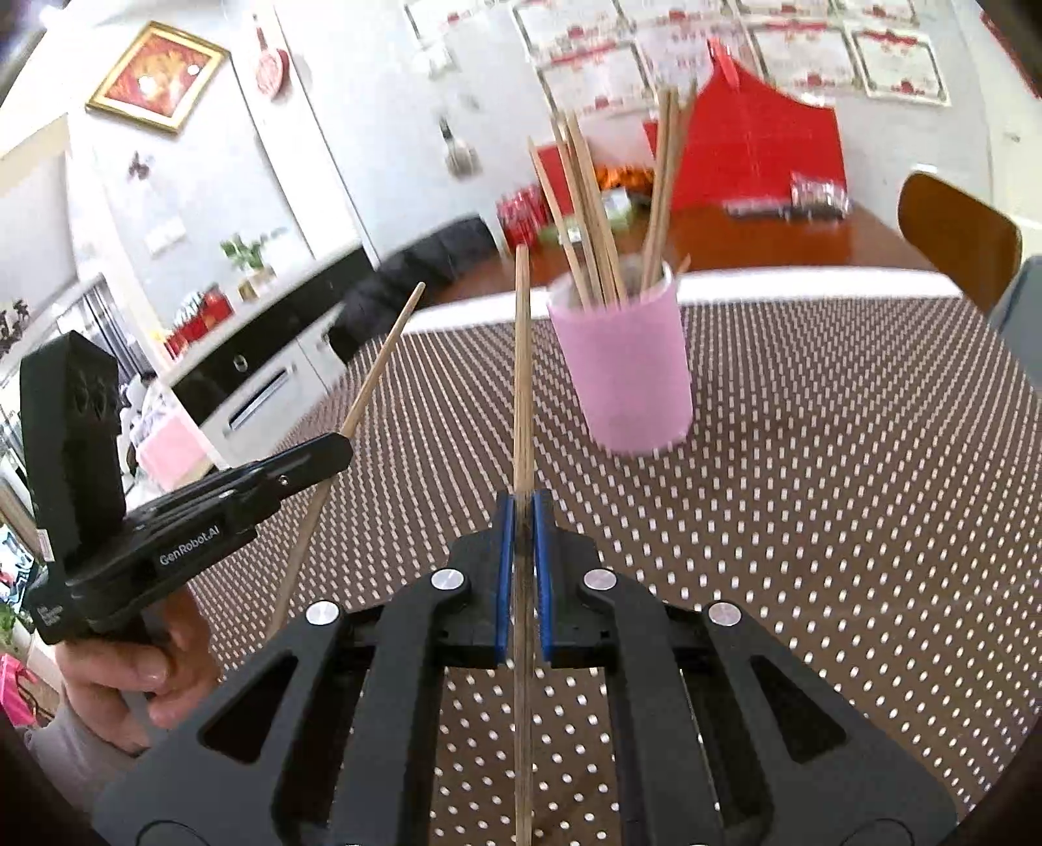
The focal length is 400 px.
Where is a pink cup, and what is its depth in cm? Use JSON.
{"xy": [624, 356], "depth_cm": 22.2}
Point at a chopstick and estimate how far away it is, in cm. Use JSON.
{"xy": [522, 324], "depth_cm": 17.4}
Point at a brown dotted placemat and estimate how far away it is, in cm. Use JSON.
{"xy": [852, 486], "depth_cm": 17.3}
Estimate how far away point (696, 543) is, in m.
0.195
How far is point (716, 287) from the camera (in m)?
0.402
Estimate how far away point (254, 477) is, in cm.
13.2
